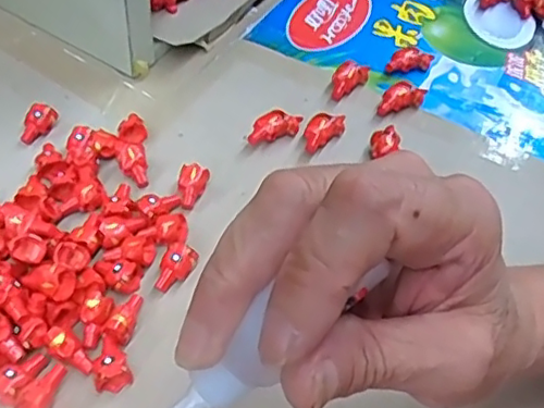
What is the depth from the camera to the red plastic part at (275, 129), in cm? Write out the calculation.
Edges: (248, 135), (302, 121)
True size parallel to the image plane ~ 3.5 cm
Apparent size = sqrt((302 - 248)**2 + (135 - 121)**2) = 56 px
Focal length ~ 630 px
Distance = focal length * true size / apparent size = 630 * 3.5 / 56 = 39.4 cm
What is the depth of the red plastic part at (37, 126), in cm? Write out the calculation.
Edges: (48, 105), (26, 144)
True size parallel to the image plane ~ 2.8 cm
Apparent size = sqrt((48 - 26)**2 + (144 - 105)**2) = 45 px
Distance = focal length * true size / apparent size = 630 * 2.8 / 45 = 39.2 cm
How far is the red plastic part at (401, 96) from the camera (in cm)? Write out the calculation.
Edges: (377, 105), (426, 92)
True size parallel to the image plane ~ 3.4 cm
Apparent size = sqrt((426 - 377)**2 + (105 - 92)**2) = 51 px
Distance = focal length * true size / apparent size = 630 * 3.4 / 51 = 42.0 cm
